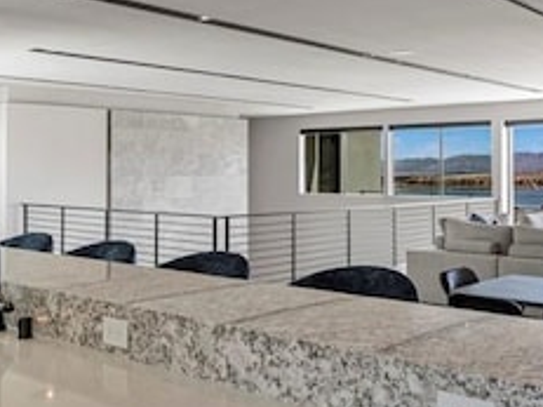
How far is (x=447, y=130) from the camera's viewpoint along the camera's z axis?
485 inches

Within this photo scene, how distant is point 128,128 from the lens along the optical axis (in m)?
11.7

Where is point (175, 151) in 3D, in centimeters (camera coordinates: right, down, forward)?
(-156, -89, 1261)

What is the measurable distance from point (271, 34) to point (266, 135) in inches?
340

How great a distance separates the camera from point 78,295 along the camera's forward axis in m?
2.30

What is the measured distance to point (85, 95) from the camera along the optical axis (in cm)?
1026

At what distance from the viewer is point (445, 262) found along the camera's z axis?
6767 millimetres

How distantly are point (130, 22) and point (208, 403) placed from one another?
14.3 feet

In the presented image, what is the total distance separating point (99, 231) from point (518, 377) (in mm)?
10107

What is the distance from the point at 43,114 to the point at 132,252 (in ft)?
20.6

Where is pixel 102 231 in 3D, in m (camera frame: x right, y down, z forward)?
(-2.37, 0.38, 11.01)

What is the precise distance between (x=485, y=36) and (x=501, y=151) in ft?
19.4

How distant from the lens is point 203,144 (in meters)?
13.3

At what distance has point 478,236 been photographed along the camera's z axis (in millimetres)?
6597

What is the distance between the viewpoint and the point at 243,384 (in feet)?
5.74

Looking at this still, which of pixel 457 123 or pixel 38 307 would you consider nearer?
pixel 38 307

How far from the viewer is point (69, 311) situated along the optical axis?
231 cm

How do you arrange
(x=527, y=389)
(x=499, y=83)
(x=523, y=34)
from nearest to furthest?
(x=527, y=389) → (x=523, y=34) → (x=499, y=83)

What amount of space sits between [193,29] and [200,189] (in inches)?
297

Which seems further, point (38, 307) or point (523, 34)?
point (523, 34)

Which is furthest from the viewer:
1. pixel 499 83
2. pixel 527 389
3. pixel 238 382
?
pixel 499 83

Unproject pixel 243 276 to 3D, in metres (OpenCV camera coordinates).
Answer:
(-0.13, 0.38, 3.98)
